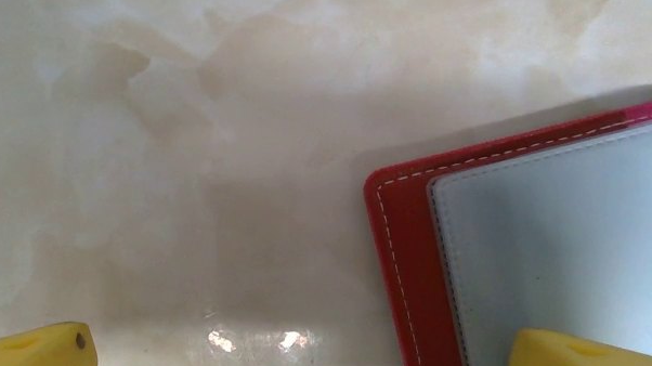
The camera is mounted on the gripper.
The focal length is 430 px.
<question>Please say whether the red cover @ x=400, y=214 lies to the right of the robot's hand.</question>
<answer>Yes</answer>
<question>sideways move needed to align with the wallet?</question>
<answer>4.6 cm to the right</answer>
<question>Along the approach vector, what's the offset from the TCP to the wallet?</question>
<answer>1.4 cm</answer>
<question>Would the red cover remain out ahead of the end effector after it moves 0.76 cm forward?</question>
<answer>Yes</answer>
